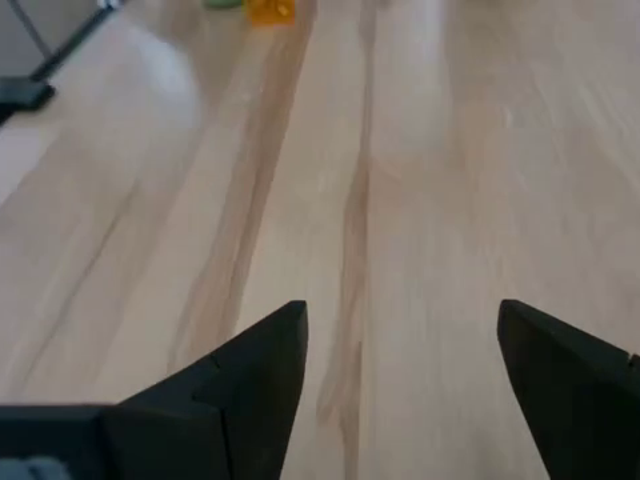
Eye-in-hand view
Along the optical axis, the point at (80,31) is offset behind the point at (51,314) by 7 in.
Along the optical axis, the point at (20,258) is offset behind the point at (111,384) by 2 in.
Along the optical axis, the point at (55,223) is offset behind the point at (592,240) by 2 in.
The image puts the point at (350,300) at a depth of 6 in.
